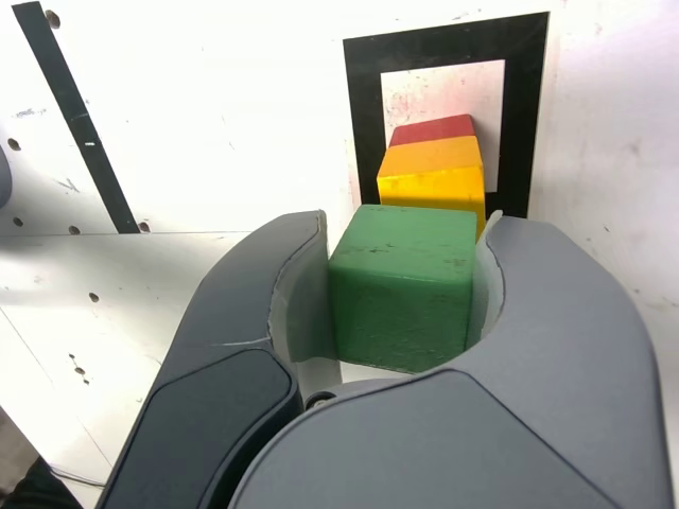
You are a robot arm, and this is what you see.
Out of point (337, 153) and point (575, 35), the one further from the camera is point (337, 153).
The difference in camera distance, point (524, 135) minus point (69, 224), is -10.0 cm.
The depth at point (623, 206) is 22.7 cm.
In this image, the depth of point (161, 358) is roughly 38.5 cm.
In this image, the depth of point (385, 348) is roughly 12.5 cm.
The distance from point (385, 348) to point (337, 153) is 14.9 cm.
